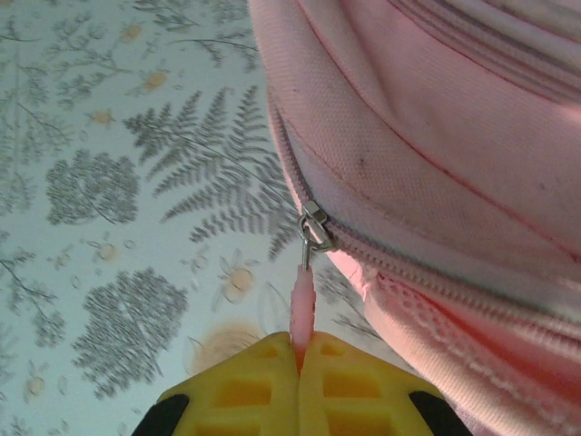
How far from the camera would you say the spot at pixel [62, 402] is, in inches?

6.6 in

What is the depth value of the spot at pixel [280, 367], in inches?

2.9 in

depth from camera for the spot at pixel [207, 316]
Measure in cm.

17.3 cm

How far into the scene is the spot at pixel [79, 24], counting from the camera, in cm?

27.7 cm

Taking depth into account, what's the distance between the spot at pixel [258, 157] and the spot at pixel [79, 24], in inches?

8.1 in

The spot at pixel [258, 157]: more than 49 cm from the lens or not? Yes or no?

No

